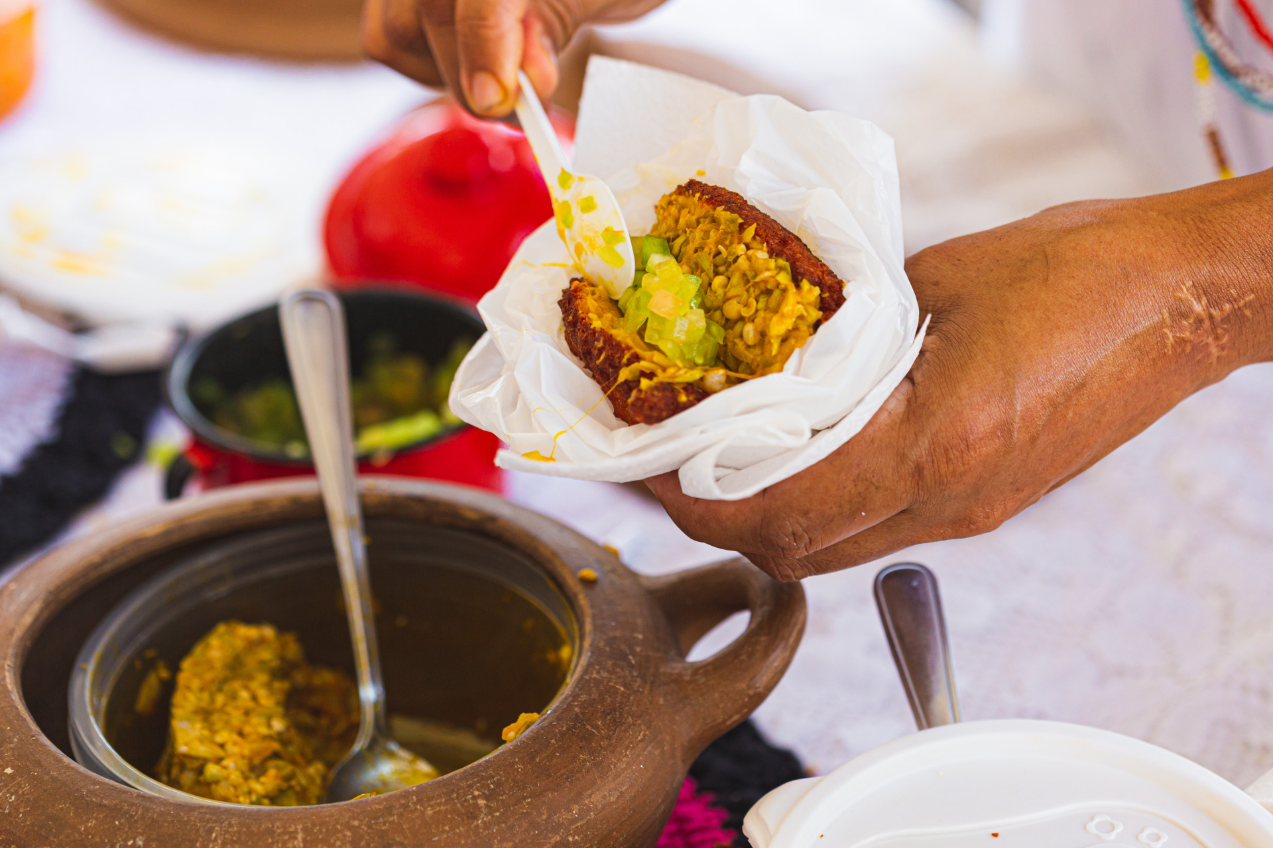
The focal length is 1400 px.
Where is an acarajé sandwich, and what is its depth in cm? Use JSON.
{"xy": [700, 304], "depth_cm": 41.3}
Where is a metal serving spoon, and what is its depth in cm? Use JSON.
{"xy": [348, 536], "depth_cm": 48.3}
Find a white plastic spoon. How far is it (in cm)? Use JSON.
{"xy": [577, 204], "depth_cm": 44.0}
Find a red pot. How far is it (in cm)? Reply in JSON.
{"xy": [269, 358], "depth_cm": 71.3}
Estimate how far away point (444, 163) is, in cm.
80.7
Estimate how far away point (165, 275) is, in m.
0.852
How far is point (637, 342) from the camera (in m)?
0.410
